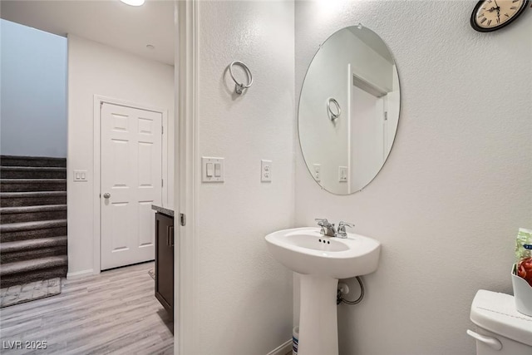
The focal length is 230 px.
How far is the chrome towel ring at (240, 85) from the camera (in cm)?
125.7
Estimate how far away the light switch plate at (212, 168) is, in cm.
114.6
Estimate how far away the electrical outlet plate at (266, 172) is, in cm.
140.3
